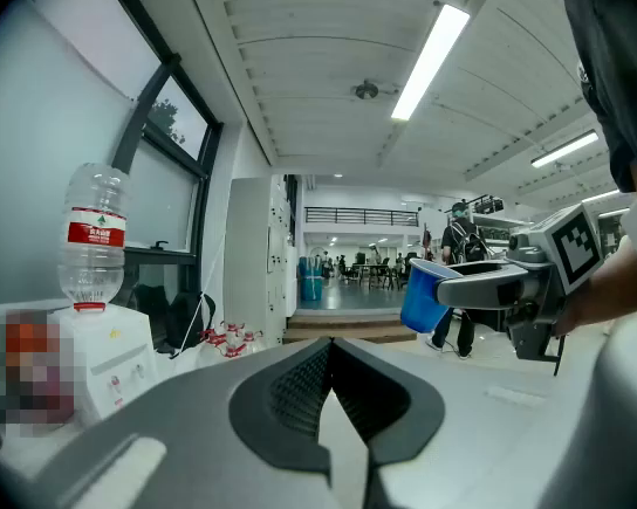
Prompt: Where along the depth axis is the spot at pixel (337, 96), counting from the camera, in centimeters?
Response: 150.6 centimeters

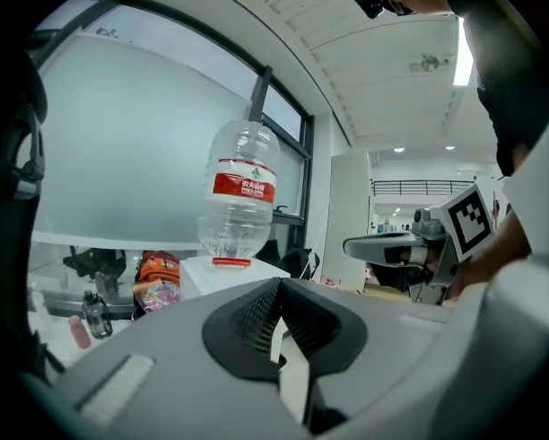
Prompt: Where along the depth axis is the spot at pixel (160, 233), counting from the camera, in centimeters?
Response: 60.2 centimeters

